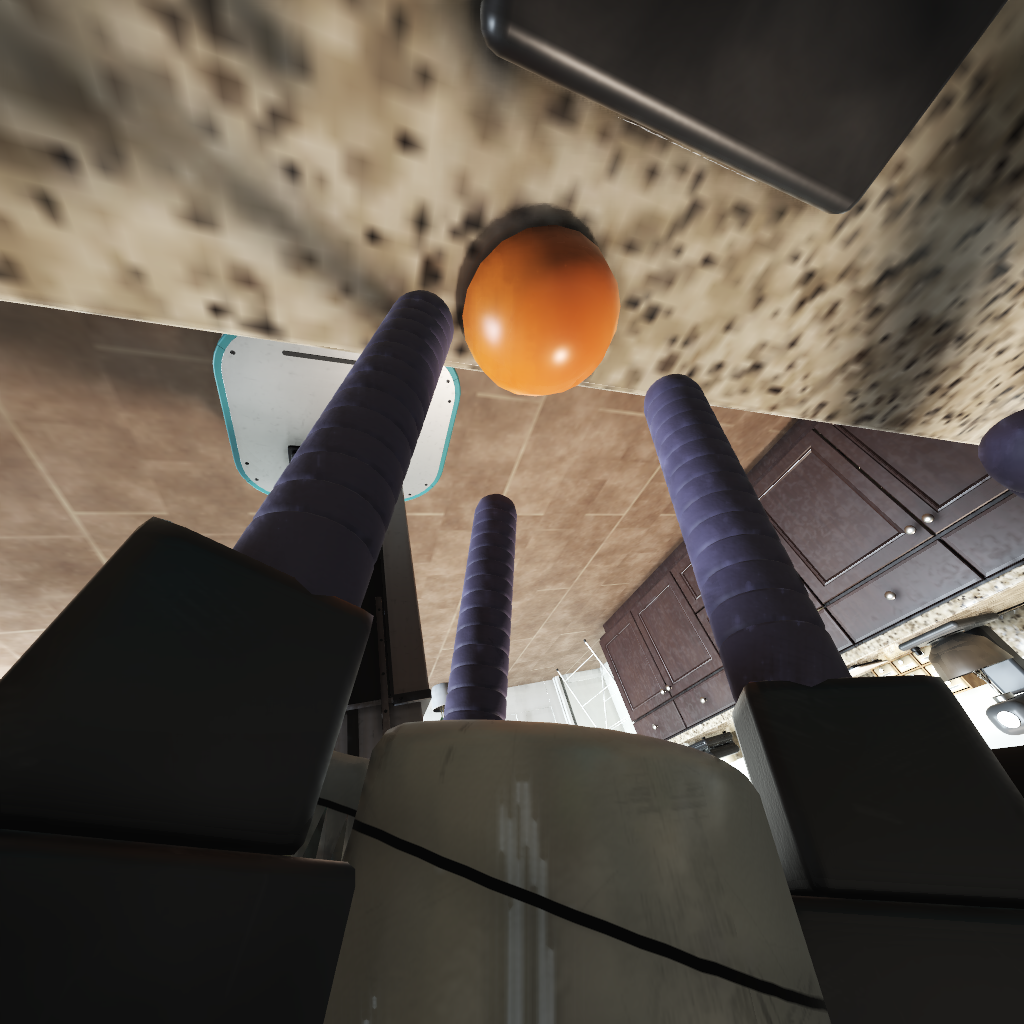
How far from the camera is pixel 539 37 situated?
11.2cm

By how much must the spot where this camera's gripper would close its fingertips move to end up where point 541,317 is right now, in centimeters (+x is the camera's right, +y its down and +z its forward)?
(0.5, -4.2, 2.0)

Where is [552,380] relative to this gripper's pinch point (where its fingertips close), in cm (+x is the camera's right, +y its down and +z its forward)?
(1.2, -2.5, 4.3)

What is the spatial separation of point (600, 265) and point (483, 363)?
6.1 centimetres

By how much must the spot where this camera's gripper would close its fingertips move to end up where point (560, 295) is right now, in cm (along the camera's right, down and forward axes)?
(1.2, -4.9, 1.7)

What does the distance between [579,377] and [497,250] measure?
6.1cm

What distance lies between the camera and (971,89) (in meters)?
0.164

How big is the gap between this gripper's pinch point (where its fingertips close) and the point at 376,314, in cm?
8.7

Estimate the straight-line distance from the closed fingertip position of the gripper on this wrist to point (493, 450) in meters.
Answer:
1.363

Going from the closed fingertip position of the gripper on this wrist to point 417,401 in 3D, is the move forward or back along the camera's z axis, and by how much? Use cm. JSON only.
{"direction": "back", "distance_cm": 5.9}

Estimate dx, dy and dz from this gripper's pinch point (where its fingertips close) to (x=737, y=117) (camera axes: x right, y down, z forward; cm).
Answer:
(7.0, -10.0, 0.1)

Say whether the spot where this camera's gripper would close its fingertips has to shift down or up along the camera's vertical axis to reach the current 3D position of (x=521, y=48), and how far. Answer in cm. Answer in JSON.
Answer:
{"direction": "up", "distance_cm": 9.6}

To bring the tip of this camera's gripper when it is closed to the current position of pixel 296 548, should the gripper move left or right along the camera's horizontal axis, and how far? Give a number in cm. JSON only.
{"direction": "left", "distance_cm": 3.1}

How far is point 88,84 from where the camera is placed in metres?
0.108

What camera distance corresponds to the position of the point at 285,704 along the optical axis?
39 mm

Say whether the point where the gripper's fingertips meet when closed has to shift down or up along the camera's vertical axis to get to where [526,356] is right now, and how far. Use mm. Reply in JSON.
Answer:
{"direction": "up", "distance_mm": 31}

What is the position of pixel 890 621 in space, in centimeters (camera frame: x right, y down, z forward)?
(134.2, 38.8, 143.7)

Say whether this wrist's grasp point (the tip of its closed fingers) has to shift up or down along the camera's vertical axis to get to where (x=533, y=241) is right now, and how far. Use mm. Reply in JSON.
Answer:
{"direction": "up", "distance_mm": 70}

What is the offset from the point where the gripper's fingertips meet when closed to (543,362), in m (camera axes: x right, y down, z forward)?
(0.007, -0.029, 0.032)

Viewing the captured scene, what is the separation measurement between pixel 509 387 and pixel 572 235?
0.064 m
